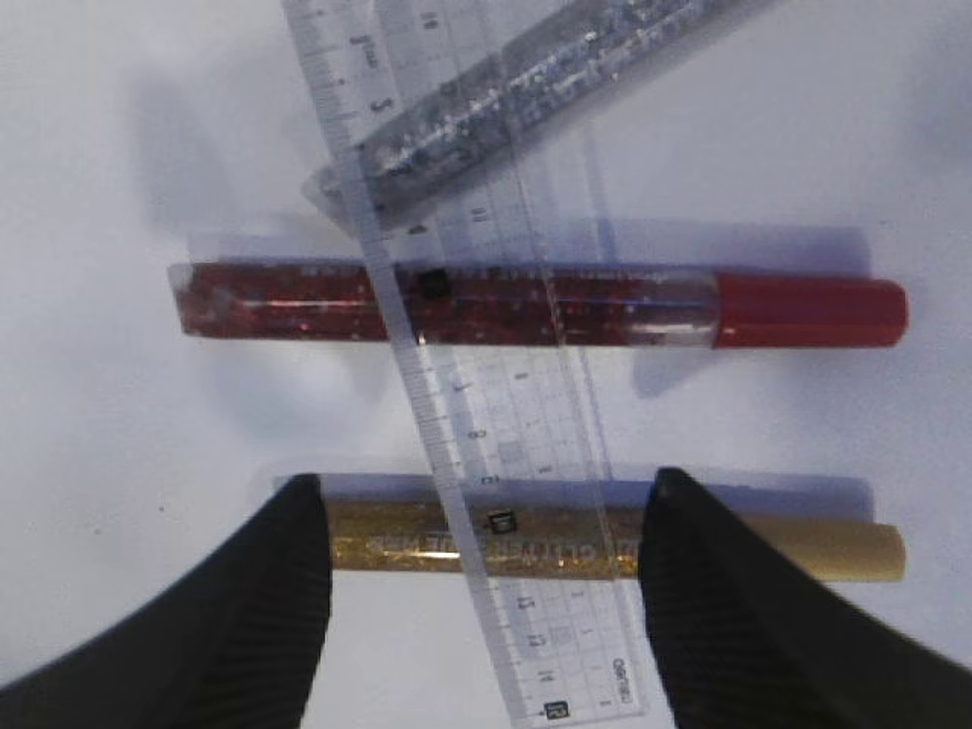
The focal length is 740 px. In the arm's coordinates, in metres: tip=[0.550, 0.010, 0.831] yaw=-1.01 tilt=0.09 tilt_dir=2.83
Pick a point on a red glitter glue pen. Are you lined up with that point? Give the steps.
Red glitter glue pen: at (532, 304)
Where the gripper would land: (488, 404)
Gap right in the image ~ 0.007 m
Gap up in the image ~ 0.023 m
Image right, in the arm's axes = (cos(yaw), sin(yaw)) = (cos(-1.01), sin(-1.01)) = (0.532, -0.847)
Image up, in the arm's axes = (-sin(yaw), cos(yaw)) = (0.847, 0.532)
Move = gap right * image right + gap up * image up = 0.007 * (0.532, -0.847) + 0.023 * (0.847, 0.532) = (0.023, 0.006) m
New position = tip + move = (0.550, 0.010) + (0.023, 0.006) = (0.573, 0.016) m
Length of the move = sqrt(0.023**2 + 0.006**2) = 0.024 m
Lined up (within 0.02 m)? 0.024 >= 0.02, so no
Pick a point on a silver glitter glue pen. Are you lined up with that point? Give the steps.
Silver glitter glue pen: at (532, 84)
Where the gripper would land: (488, 404)
Gap right in the image ~ 0.007 m
Gap up in the image ~ 0.060 m
Image right, in the arm's axes = (cos(yaw), sin(yaw)) = (cos(-1.01), sin(-1.01)) = (0.532, -0.847)
Image up, in the arm's axes = (-sin(yaw), cos(yaw)) = (0.847, 0.532)
Move = gap right * image right + gap up * image up = 0.007 * (0.532, -0.847) + 0.060 * (0.847, 0.532) = (0.055, 0.026) m
New position = tip + move = (0.550, 0.010) + (0.055, 0.026) = (0.605, 0.036) m
Length of the move = sqrt(0.055**2 + 0.026**2) = 0.061 m
Lined up (within 0.02 m)? 0.061 >= 0.02, so no
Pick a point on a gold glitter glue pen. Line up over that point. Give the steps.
Gold glitter glue pen: at (608, 544)
Where the gripper would land: (488, 404)
Gap right in the image ~ 0.025 m
Gap up in the image ~ -0.030 m
Image right, in the arm's axes = (cos(yaw), sin(yaw)) = (cos(-1.01), sin(-1.01)) = (0.532, -0.847)
Image up, in the arm's axes = (-sin(yaw), cos(yaw)) = (0.847, 0.532)
Move = gap right * image right + gap up * image up = 0.025 * (0.532, -0.847) + (-0.030) * (0.847, 0.532) = (-0.012, -0.037) m
New position = tip + move = (0.550, 0.010) + (-0.012, -0.037) = (0.538, -0.027) m
Length of the move = sqrt((-0.012)**2 + (-0.037)**2) = 0.039 m
Already lined up (within 0.02 m)? 0.039 >= 0.02, so no
